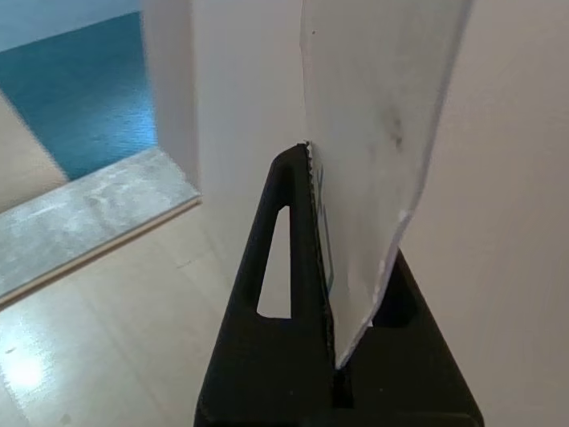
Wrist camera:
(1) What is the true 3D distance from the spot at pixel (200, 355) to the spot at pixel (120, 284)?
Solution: 0.24 meters.
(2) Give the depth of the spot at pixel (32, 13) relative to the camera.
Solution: 1.81 meters.
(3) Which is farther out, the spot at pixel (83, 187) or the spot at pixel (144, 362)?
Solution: The spot at pixel (83, 187).
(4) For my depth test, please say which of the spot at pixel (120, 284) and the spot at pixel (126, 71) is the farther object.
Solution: The spot at pixel (126, 71).
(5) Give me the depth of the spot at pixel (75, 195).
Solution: 1.25 meters.
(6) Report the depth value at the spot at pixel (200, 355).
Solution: 1.03 meters.
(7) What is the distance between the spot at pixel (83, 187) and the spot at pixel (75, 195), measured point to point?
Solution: 0.03 meters.
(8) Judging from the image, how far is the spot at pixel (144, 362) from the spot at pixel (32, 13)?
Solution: 1.45 meters.
